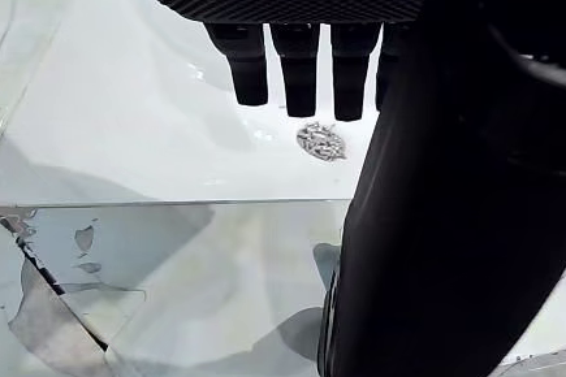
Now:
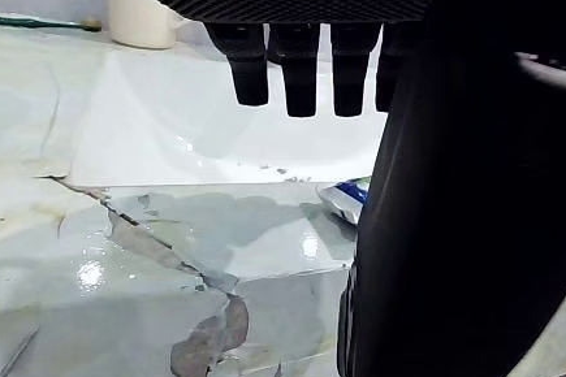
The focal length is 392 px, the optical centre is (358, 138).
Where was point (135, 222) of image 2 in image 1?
[60, 289]
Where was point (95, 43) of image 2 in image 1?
out of view
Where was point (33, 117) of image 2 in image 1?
out of view
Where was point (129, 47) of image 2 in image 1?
out of view
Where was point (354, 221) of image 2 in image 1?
hidden
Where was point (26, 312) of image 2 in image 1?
out of view
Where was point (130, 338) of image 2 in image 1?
out of view
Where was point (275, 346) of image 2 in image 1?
out of view
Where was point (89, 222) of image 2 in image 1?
out of view
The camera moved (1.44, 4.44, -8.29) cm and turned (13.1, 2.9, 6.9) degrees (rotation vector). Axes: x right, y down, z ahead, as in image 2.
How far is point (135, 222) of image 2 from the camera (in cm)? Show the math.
In image 1: (60, 289)
Lens distortion: small
Without the rotation = (60, 289) rotated by (-13.1, -2.9, -6.9) degrees = (11, 459)
Parallax in y = 459 − 222 = 237 px
Pixels from centre = 459 − 138 = 321 px
Depth = (focal length × move down − pixels from centre × move ahead) / parallax = (392 × 4.44 − 321 × (-8.29)) / 237 = (1740.48 − (-2661.09)) / 237 = 4401.57 / 237 = 18.6 cm
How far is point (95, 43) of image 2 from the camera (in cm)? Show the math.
In image 1: out of view, so can't triangulate
Depth by eye ≈ 49.2 cm
